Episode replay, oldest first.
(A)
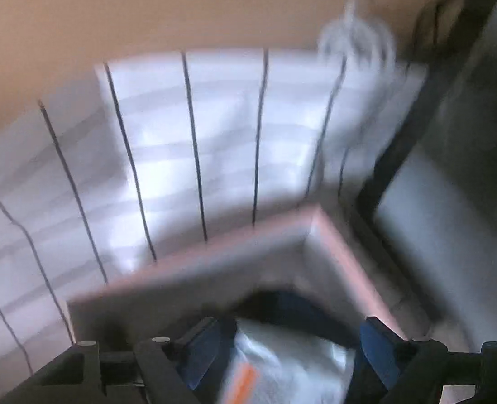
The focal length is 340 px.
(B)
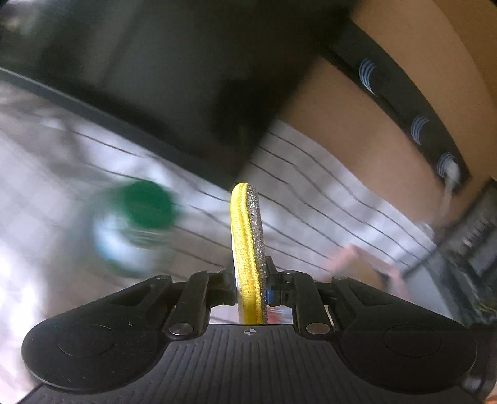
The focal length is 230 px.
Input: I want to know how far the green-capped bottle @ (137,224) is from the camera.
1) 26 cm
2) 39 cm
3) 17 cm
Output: 3
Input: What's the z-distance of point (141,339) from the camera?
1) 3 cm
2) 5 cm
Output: 2
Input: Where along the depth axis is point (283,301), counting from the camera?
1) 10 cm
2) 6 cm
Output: 1
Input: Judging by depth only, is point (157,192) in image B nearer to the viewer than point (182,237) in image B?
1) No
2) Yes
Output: 2
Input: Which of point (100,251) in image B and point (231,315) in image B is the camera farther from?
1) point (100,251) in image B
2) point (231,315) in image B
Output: 2
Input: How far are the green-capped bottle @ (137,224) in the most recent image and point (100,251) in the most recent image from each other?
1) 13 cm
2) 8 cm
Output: 2
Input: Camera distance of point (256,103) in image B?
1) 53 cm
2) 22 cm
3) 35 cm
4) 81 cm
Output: 2
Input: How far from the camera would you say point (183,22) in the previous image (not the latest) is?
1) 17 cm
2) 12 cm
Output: 1
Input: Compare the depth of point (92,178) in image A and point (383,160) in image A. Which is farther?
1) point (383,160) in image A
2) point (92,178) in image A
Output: 1
